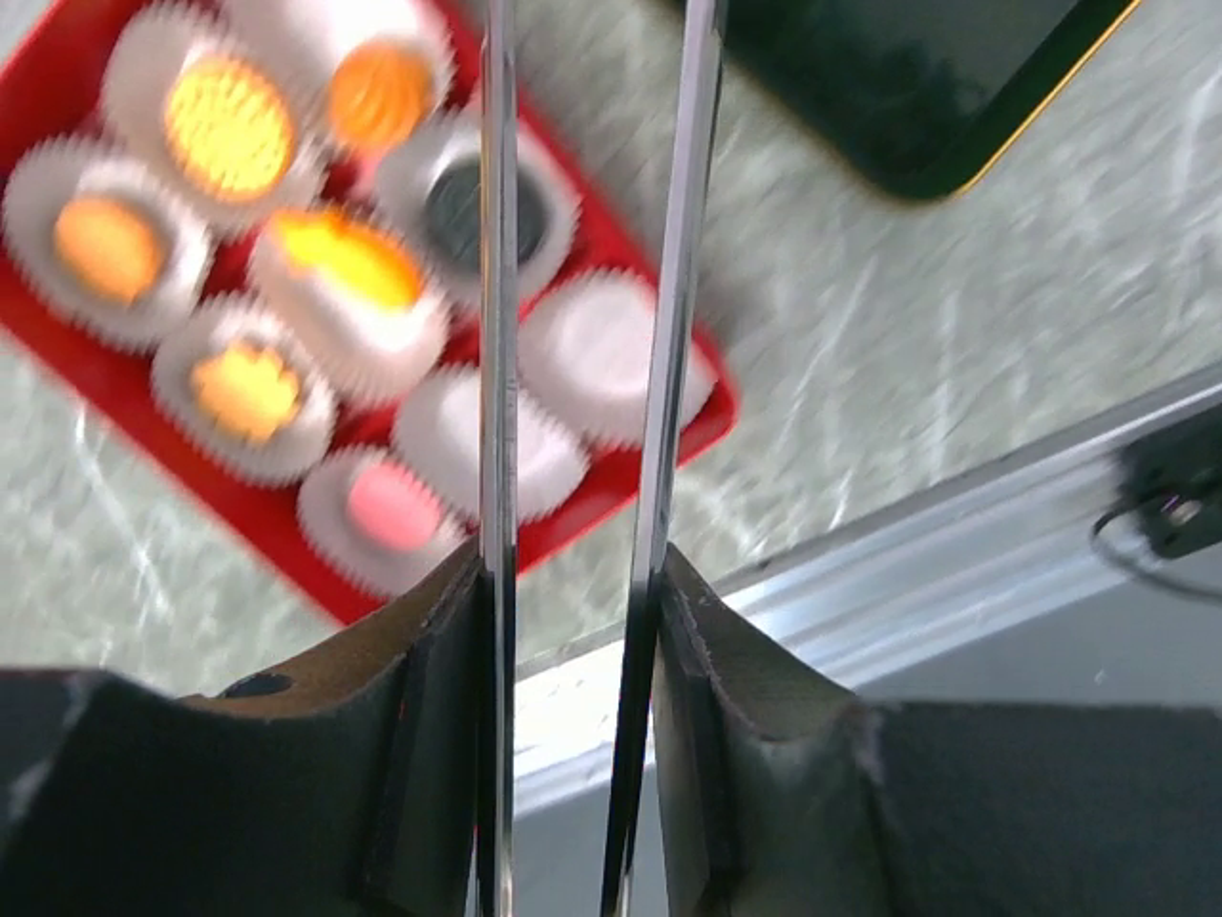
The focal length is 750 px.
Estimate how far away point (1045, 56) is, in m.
0.278
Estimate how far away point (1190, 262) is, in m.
0.318
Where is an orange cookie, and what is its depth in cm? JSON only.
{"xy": [231, 134], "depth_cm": 28.3}
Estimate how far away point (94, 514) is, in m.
0.377
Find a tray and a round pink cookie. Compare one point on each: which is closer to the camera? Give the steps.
Tray: pixel (52, 75), depth ~ 25.5 cm
Round pink cookie: pixel (396, 514), depth ~ 36.3 cm
Comparison: 25.5 < 36.3
Closer to the camera: tray
